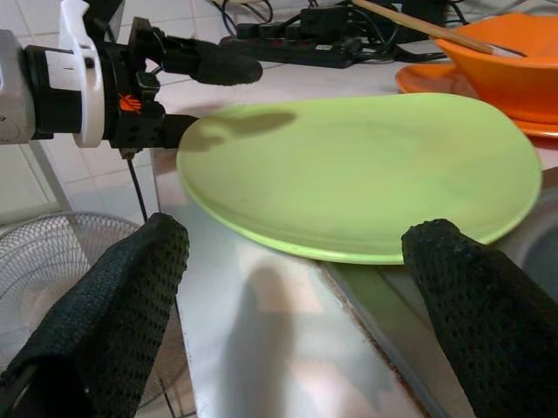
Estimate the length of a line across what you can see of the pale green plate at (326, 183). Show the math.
True size ≈ 18.4 cm
Edges: (189, 192), (540, 170)
Size in pixels = sqrt((540 - 189)^2 + (192 - 170)^2) = 352 px
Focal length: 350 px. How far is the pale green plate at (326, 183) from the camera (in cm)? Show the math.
Depth = focal length * true size / size in pixels = 350 * 18.4 / 352 = 18.3 cm
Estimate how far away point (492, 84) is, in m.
0.257
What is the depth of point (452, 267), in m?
0.077
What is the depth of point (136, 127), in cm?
21.8
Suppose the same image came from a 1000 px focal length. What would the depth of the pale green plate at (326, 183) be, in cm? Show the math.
Depth = focal length * true size / size in pixels = 1000 * 18.4 / 352 = 52.3 cm
